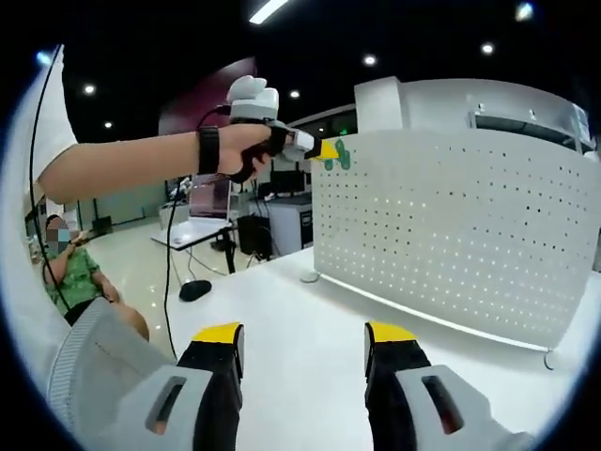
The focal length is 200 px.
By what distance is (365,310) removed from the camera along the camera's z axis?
15.58 inches

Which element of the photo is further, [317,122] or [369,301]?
[317,122]

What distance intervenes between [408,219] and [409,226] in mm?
15

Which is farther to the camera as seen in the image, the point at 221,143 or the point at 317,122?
the point at 317,122

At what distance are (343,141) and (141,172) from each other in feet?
1.296

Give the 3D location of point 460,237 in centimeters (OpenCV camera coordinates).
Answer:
(27.1, 0.9, 26.5)

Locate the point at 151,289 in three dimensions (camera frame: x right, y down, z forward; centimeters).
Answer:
(-179.6, 68.3, 176.8)

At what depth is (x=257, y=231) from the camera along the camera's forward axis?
264.2 cm

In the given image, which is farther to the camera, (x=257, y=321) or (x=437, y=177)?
(x=257, y=321)

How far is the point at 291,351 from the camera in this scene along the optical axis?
0.969 ft

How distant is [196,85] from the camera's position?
0.584 meters

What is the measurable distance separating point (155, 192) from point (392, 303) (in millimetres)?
6378

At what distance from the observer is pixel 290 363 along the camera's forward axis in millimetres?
270

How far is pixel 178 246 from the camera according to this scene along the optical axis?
1.828ft

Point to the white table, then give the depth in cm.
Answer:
[300,310], 41.2 cm

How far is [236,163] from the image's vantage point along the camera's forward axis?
226 millimetres

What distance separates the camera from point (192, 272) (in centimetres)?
224.9

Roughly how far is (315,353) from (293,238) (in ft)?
7.302
